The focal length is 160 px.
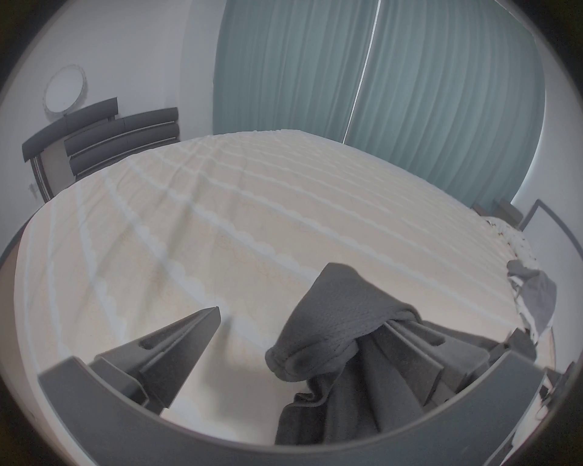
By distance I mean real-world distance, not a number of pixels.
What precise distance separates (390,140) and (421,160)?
30.0 centimetres

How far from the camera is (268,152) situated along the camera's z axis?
44.0 centimetres

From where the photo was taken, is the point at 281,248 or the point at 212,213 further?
the point at 212,213

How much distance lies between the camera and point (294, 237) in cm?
18.8

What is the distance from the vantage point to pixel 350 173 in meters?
0.430

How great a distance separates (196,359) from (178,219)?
0.535 feet

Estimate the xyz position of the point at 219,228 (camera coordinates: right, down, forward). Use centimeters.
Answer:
(-8.3, -0.5, 17.4)

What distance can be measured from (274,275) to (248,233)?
6.2cm

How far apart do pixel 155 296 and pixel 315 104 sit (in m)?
1.585

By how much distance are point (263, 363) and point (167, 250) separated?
13.8cm

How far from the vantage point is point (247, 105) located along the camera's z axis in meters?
1.383

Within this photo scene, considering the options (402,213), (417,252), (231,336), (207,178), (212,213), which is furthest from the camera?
(402,213)

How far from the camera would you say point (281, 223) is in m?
0.202

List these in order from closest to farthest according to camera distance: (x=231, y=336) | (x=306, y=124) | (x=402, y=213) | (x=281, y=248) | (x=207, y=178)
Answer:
1. (x=231, y=336)
2. (x=281, y=248)
3. (x=207, y=178)
4. (x=402, y=213)
5. (x=306, y=124)

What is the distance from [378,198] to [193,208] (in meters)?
0.367

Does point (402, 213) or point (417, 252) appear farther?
point (402, 213)

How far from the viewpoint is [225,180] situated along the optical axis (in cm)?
26.2

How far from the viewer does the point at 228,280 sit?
0.131 metres

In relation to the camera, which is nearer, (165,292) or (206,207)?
(165,292)

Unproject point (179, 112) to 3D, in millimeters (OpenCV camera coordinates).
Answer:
(-1226, -1324, 1239)

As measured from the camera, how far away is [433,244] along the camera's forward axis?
0.243 m

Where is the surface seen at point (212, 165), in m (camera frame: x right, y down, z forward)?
(-0.169, -0.145, 0.303)

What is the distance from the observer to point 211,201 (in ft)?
0.685
